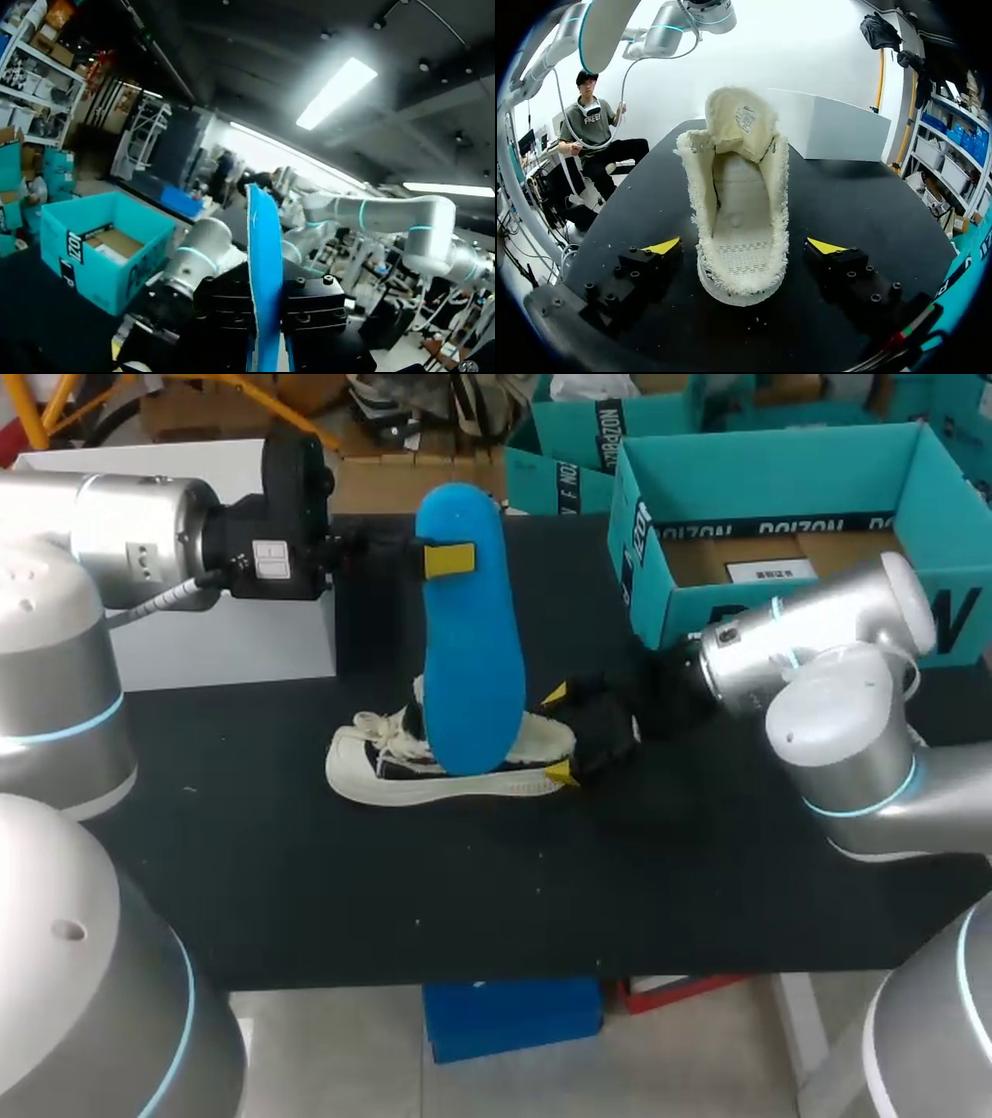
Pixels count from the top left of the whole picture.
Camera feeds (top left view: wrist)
Between the shoebox @ 107,250 and the point at 420,190, how far is it? Round it.

5.1 m or so.

Between the point at 412,319 and the point at 388,158, how far is it? Round it.

3.3 m or so.

Between the point at 302,88 and the point at 318,153, how far is it? Round it.

1.8 m or so.

Between the point at 359,308 and the point at 237,66, how far is it? Round it.

3.9 m or so.

What's the range from the camera to the point at 318,153? Round it.

It's about 4.4 m away.

